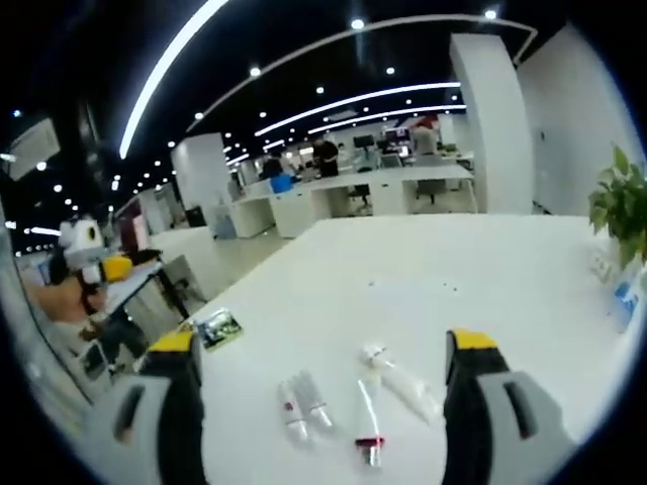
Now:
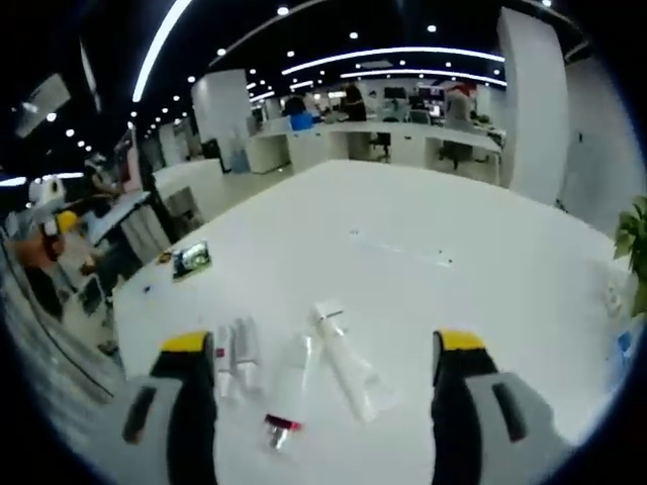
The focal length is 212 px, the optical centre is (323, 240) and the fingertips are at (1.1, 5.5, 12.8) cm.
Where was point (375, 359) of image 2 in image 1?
[424, 375]
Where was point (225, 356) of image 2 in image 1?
[295, 408]
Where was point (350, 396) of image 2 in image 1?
[414, 408]
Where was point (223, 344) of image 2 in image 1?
[288, 398]
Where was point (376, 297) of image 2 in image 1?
[408, 331]
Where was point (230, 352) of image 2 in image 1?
[298, 404]
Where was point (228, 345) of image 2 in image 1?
[294, 398]
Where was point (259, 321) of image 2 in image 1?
[313, 372]
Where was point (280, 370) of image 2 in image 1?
[357, 403]
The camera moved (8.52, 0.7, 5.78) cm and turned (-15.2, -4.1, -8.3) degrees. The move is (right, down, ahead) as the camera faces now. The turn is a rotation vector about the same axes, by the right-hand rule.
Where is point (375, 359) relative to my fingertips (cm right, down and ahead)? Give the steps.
In image 1: (424, 375)
Lens distortion: too large to triangulate
Estimated depth ≈ 24.3 cm
Right of the camera ≈ 6.9 cm
Down from the camera ≈ 15.8 cm
From the fingertips = (right, down, depth) - fingertips = (6.9, 15.8, 24.3) - (1.1, 5.5, 12.8) = (5.8, 10.3, 11.5) cm
Between the fingers? no
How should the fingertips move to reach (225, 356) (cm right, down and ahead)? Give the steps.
In image 1: (295, 408)
Lens distortion: too large to triangulate
Estimated depth ≈ 23.8 cm
Right of the camera ≈ -13.5 cm
Down from the camera ≈ 15.9 cm
From the fingertips = (right, down, depth) - fingertips = (-13.5, 15.9, 23.8) - (1.1, 5.5, 12.8) = (-14.6, 10.4, 11.0) cm
Between the fingers? no
